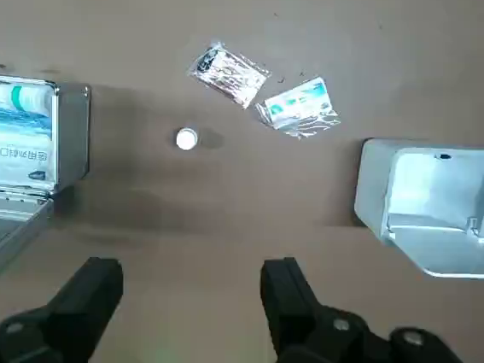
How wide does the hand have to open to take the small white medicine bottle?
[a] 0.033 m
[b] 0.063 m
[a] 0.033 m
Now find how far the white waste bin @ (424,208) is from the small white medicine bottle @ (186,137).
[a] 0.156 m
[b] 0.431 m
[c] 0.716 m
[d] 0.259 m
[b] 0.431 m
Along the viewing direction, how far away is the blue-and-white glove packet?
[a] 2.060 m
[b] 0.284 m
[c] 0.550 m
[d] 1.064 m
[c] 0.550 m
